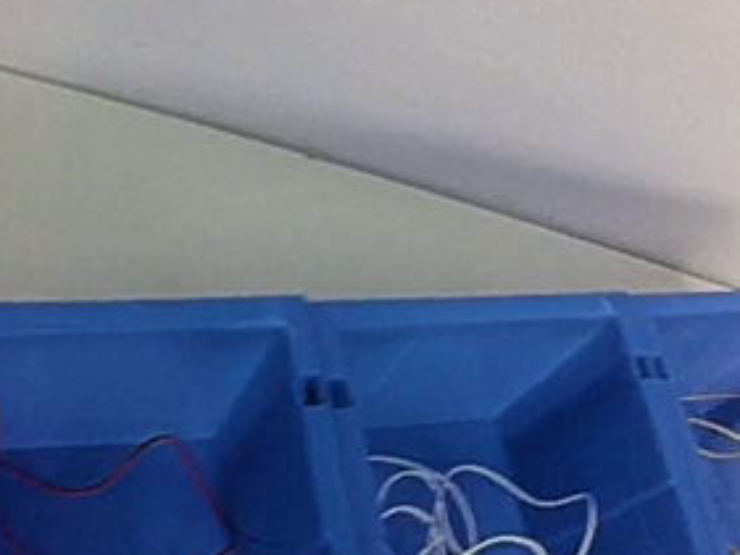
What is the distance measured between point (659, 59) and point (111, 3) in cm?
28.3

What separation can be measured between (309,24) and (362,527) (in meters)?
0.258

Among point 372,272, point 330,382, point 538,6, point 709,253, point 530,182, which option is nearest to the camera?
point 330,382

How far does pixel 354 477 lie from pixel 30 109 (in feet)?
0.928

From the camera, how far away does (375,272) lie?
1.596ft

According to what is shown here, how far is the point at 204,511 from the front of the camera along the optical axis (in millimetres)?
377

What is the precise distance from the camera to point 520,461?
0.442m

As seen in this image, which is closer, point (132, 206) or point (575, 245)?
point (132, 206)

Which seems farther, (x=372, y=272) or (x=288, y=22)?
(x=372, y=272)

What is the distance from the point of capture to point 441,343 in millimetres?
357

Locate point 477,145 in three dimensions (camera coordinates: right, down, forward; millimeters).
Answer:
(62, -75, 508)

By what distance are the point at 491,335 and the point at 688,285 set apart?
0.926 ft

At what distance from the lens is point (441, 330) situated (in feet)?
1.140

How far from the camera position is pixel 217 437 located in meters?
0.386

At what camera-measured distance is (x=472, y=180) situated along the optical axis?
1.743ft

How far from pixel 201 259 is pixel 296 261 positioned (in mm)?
51

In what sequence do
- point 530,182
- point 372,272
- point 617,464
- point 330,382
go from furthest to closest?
point 530,182 → point 372,272 → point 617,464 → point 330,382

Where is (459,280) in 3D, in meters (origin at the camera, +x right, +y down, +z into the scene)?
(0.051, 0.002, 0.507)

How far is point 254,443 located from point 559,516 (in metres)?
0.160

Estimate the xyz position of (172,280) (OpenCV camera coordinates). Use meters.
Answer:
(-0.097, 0.001, 0.435)

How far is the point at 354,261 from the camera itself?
483 mm

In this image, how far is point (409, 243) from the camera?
505 mm

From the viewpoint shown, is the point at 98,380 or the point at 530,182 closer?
the point at 98,380
